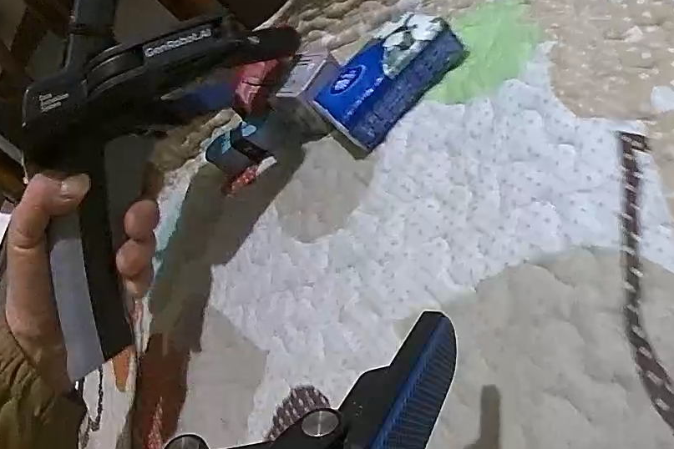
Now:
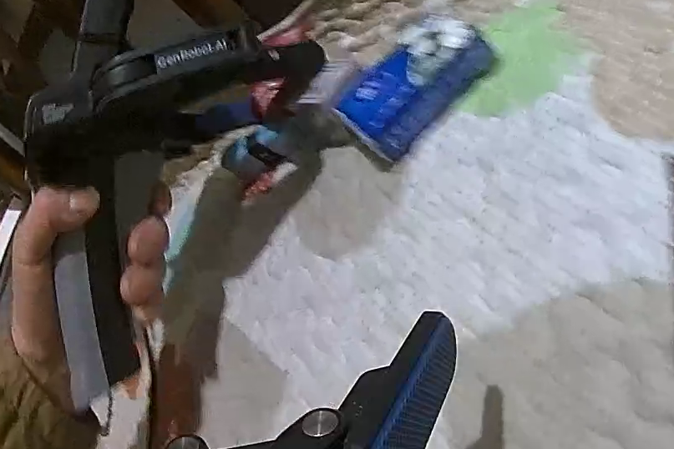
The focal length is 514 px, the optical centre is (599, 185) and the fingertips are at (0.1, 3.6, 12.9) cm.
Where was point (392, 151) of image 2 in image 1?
[367, 140]
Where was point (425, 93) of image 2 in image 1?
[398, 84]
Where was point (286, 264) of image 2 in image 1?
[268, 250]
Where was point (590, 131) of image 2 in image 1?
[549, 114]
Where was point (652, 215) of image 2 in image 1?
[605, 189]
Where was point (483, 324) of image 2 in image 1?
[449, 296]
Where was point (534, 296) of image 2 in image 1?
[495, 267]
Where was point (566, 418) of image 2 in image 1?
[523, 382]
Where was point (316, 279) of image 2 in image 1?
[296, 264]
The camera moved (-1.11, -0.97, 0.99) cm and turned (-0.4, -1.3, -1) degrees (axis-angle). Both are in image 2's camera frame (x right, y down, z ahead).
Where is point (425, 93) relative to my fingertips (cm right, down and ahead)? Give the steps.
Match in image 1: (398, 84)
Lens distortion: too large to triangulate
Depth by eye: about 21.9 cm
Right of the camera: about -7.8 cm
Down from the camera: about -4.1 cm
Offset = (right, down, depth) - fingertips = (-7.8, -4.1, 21.9) - (0.1, 3.6, 12.9) = (-7.9, -7.7, 9.0) cm
Between the fingers? no
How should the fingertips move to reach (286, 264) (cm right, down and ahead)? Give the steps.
Match in image 1: (268, 250)
Lens distortion: large, but it mostly cancels out here
Without the rotation = (268, 250) rotated by (0.4, 1.3, 1) degrees = (283, 240)
Parallax in y = 240 - 264 = -24 px
Pixels from centre = 240 - 185 = 55 px
Depth = (focal length * move down - pixels from centre * move ahead) / parallax = (514 * (-0.97) - 55 * 0.99) / (-24) = (-498.58 - 54.45) / (-24) = -553.03 / (-24) = 23.0 cm
Right of the camera: about -16.3 cm
Down from the camera: about 4.1 cm
Offset = (right, down, depth) - fingertips = (-16.3, 4.1, 23.0) - (0.1, 3.6, 12.9) = (-16.4, 0.5, 10.1) cm
Between the fingers? no
